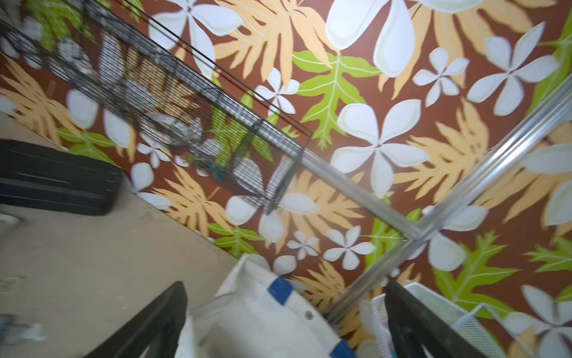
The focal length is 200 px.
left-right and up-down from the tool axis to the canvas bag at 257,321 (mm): left 52, down 293
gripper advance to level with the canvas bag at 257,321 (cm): 15.6
